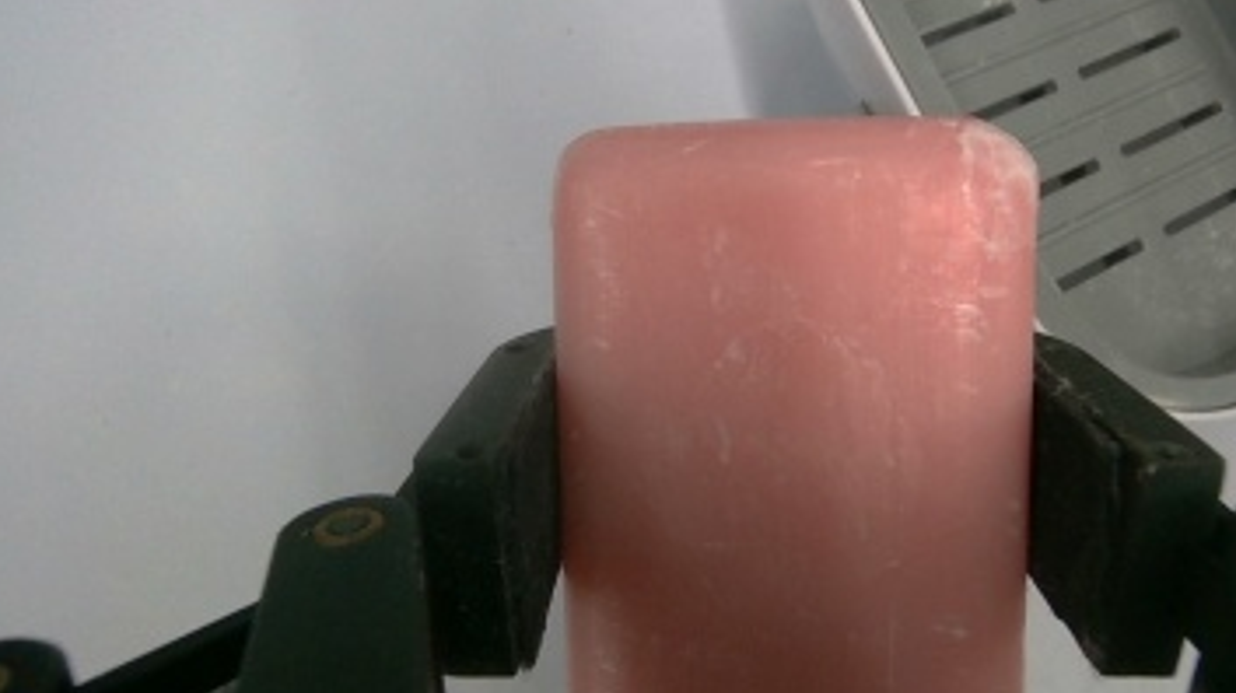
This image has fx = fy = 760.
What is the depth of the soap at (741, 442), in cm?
7.5
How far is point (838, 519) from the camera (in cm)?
7.2
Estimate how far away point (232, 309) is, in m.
0.18
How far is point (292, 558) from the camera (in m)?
0.06
